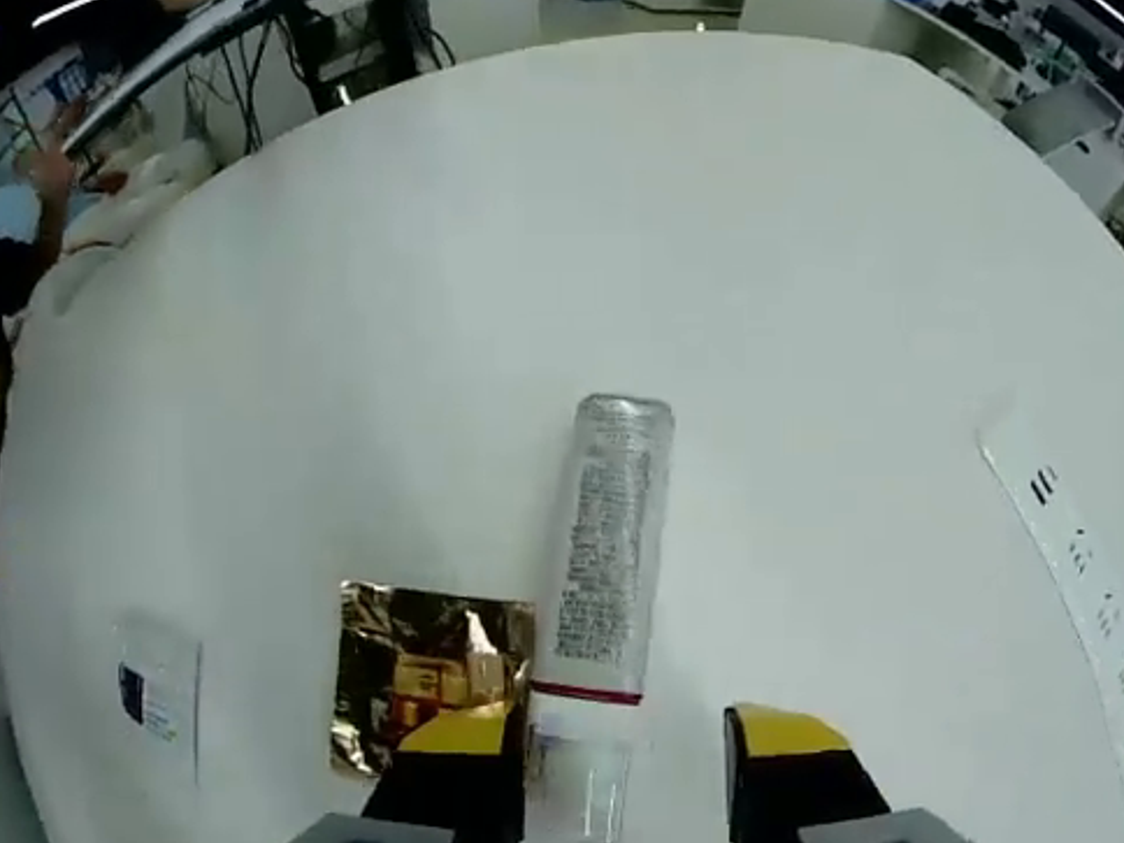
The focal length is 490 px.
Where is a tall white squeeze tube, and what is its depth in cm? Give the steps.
Position in the image: (611, 514)
Edges: (546, 612), (652, 625)
Apparent size = sqrt((652 - 546)^2 + (625 - 612)^2) = 107 px
Actual size: about 2.4 cm
Distance = focal length * actual size / apparent size = 490 * 2.4 / 107 = 11.0 cm
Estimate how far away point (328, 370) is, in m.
0.165
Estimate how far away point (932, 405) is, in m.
0.181
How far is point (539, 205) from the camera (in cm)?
20.2
